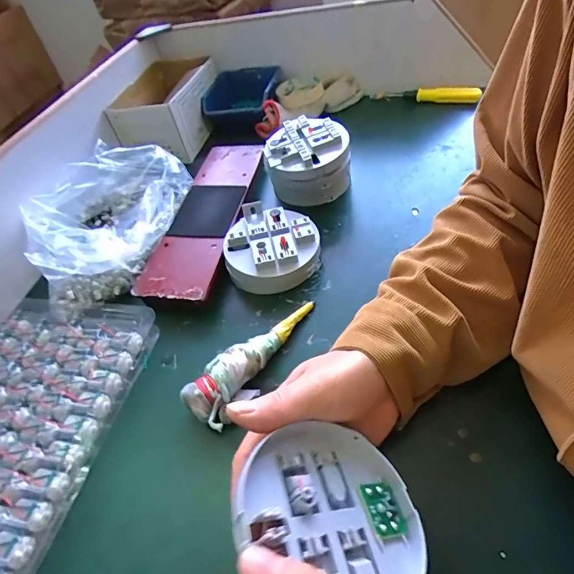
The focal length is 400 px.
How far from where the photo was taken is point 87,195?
529mm

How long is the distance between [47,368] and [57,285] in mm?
100

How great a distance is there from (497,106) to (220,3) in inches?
54.78

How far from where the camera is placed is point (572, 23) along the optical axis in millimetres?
213

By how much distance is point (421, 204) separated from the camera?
0.48 metres

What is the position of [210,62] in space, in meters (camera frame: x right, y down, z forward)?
(-0.129, -0.378, 0.670)

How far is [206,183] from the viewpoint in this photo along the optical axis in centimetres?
54.1

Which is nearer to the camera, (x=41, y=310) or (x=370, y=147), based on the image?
(x=41, y=310)

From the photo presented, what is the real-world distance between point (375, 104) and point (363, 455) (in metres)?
0.59

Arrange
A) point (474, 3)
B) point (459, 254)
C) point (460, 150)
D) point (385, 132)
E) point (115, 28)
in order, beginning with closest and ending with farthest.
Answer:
point (459, 254)
point (460, 150)
point (385, 132)
point (474, 3)
point (115, 28)

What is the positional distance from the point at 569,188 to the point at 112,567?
0.38 metres

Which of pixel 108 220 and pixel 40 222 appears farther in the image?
pixel 108 220

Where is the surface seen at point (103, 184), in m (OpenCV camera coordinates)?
(-0.247, -0.138, 0.535)

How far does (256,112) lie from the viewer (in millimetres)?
614

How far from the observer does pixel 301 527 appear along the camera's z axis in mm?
209

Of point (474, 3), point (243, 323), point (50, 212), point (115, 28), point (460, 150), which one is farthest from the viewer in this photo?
point (115, 28)

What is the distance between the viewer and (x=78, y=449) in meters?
0.33

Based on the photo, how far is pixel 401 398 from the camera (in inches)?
11.31

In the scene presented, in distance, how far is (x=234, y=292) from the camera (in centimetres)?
43.7

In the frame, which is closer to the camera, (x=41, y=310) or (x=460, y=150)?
(x=41, y=310)

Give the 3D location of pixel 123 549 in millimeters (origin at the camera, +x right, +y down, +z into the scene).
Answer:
(-121, 194, 294)

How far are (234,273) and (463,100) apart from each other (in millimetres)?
472

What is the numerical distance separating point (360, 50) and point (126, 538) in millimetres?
706
